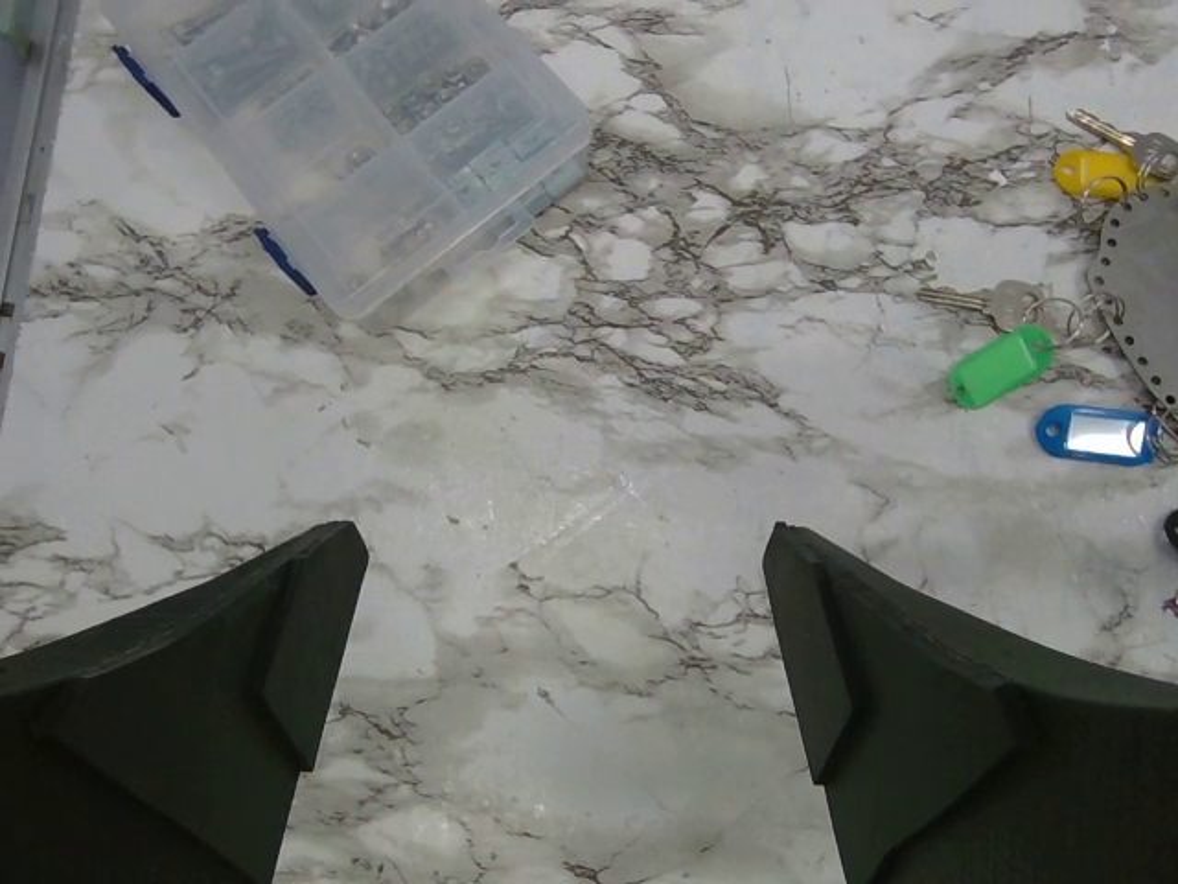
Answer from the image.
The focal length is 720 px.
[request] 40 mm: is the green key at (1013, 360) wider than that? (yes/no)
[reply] no
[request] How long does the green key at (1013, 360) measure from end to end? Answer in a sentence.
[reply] I'd guess 49 mm.
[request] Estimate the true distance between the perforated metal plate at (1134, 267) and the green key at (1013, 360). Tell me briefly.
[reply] approx 75 mm
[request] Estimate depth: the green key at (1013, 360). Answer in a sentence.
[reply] The green key at (1013, 360) sits about 298 mm away.
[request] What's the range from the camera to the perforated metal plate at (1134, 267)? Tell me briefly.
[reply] Looks like 311 mm.
